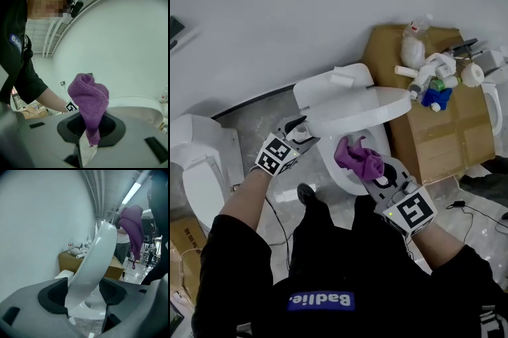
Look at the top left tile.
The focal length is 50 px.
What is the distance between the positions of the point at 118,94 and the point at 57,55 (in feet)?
7.186

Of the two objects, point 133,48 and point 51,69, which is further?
point 51,69

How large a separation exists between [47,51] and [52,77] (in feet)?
3.721

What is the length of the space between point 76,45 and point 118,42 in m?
0.792

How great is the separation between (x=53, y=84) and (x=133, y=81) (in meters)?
2.708

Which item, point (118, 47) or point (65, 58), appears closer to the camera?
point (118, 47)

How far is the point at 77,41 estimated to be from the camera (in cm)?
85.8

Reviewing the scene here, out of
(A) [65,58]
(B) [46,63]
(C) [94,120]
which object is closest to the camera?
(C) [94,120]

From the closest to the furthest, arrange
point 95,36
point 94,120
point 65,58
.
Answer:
point 94,120 < point 95,36 < point 65,58

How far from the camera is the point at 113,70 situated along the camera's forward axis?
544 millimetres

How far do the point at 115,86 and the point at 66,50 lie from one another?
1.409 m

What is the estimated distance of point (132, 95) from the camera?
425 millimetres

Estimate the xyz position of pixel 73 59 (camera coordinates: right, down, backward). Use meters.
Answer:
(-0.222, -0.523, -1.036)

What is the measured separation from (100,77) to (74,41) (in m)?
0.952

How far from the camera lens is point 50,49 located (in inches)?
75.55

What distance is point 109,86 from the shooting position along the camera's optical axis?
622 millimetres

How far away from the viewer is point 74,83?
7.5cm

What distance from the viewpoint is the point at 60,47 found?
1460 millimetres

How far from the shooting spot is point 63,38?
4.123ft

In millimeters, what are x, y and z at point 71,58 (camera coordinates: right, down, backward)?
(-292, -579, -1096)

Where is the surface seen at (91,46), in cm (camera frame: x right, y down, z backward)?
(10.3, -57.6, -67.5)

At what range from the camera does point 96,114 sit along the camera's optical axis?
6.8cm
